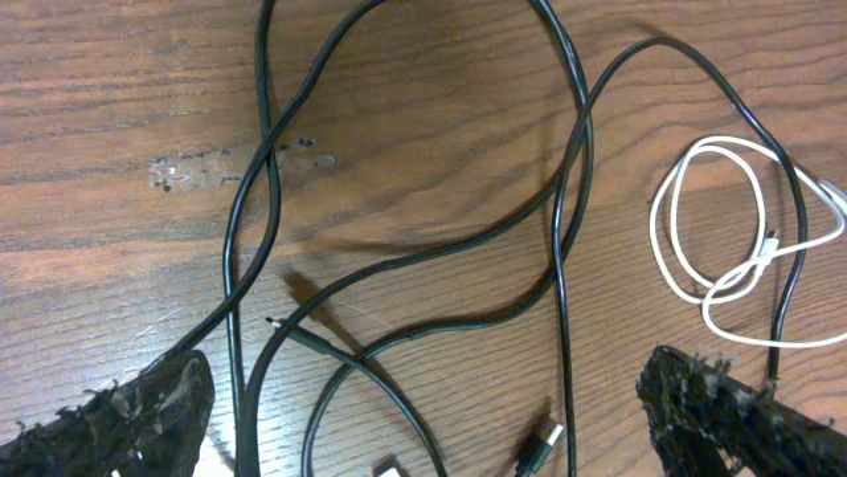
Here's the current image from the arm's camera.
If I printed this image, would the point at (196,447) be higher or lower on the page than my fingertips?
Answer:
lower
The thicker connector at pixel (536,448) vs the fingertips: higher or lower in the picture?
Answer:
lower
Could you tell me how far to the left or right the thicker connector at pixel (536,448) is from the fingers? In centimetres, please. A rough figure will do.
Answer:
right by 6
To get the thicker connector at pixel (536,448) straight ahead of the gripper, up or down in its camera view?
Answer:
down
